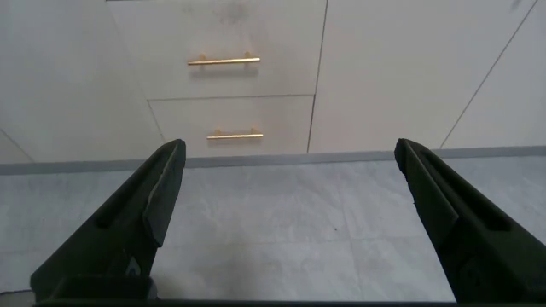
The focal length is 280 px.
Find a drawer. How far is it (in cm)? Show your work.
Location: (173, 30)
Edge pixels: (129, 50), (320, 46)
Size in pixels = sqrt((320 - 129)^2 + (50 - 46)^2) = 191 px
Actual size ≈ 40.5 cm
Distance = focal length * actual size / size in pixels = 280 * 40.5 / 191 = 59.4 cm
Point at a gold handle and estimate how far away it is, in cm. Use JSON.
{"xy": [249, 59], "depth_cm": 59.7}
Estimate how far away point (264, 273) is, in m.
0.726
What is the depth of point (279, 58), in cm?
62.0
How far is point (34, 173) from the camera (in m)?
0.960
